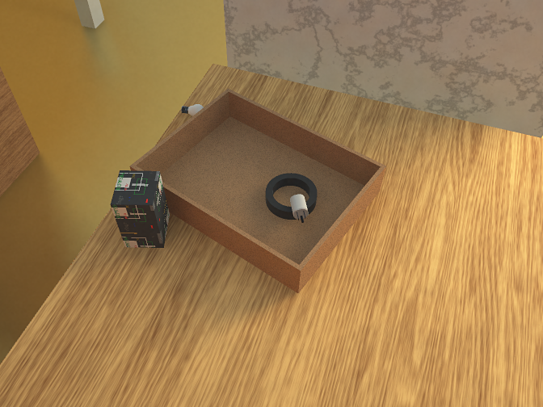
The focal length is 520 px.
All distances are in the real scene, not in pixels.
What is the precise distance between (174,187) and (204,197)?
2.69 inches

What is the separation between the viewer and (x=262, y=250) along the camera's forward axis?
2.977 feet

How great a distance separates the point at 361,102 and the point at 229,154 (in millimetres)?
359

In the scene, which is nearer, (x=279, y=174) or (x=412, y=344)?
(x=412, y=344)

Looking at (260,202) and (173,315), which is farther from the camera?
(260,202)

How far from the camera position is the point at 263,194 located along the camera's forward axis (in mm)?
1071

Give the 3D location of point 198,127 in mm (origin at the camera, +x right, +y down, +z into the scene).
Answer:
(-158, -163, 1136)

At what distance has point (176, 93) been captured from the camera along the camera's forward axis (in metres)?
2.584

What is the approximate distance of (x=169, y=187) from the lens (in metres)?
0.984

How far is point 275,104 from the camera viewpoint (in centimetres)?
125.6

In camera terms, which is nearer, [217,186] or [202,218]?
[202,218]

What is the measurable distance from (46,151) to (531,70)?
1.942m

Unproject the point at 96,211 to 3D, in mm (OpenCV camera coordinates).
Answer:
(-699, 34, 2104)

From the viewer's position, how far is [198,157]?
1137 millimetres

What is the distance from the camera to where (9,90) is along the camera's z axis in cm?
203.6

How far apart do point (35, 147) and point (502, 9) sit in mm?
1905

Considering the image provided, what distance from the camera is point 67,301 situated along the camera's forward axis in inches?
35.97

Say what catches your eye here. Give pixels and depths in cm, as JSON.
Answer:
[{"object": "plug", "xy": [299, 207], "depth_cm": 97.8}, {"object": "box", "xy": [141, 208], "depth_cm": 89.7}]
